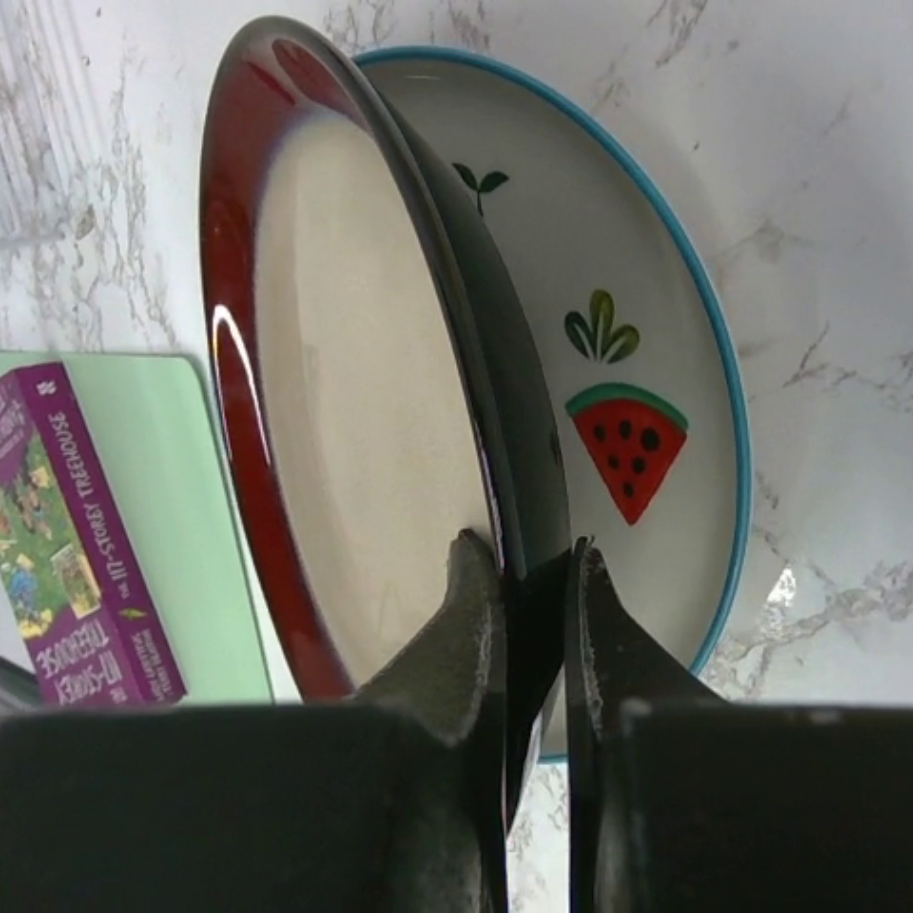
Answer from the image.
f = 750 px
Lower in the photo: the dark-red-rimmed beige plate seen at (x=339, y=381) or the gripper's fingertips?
the gripper's fingertips
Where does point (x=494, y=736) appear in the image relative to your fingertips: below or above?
below
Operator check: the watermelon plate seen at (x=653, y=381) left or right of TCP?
right
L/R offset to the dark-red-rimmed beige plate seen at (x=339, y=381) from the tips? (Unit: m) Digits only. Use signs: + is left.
0.058
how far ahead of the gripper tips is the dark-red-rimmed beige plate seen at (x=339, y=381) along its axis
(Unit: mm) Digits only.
72
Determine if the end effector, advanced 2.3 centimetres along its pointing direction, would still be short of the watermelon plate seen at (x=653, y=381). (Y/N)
Y
